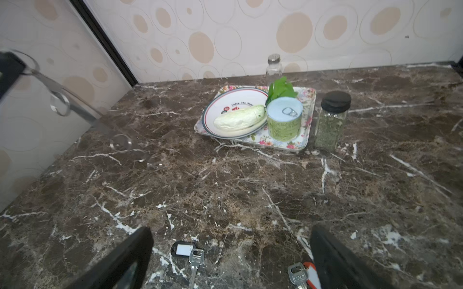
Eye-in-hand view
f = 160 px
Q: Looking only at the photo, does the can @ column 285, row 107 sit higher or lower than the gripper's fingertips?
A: Higher.
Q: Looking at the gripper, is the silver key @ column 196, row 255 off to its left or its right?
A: Left.
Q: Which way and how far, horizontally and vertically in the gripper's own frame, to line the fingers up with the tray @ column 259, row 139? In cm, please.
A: 6.6 cm to the right, 7.7 cm down.
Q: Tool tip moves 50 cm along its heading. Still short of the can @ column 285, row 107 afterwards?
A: No.
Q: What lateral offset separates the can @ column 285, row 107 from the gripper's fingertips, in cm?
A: 11.3 cm to the right.
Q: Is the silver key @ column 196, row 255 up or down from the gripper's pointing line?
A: Down.
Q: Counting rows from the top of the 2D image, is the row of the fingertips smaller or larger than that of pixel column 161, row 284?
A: Smaller.
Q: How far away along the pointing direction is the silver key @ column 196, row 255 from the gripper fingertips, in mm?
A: Approx. 100 mm.
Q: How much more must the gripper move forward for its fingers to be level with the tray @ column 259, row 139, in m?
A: Approx. 0.291 m.
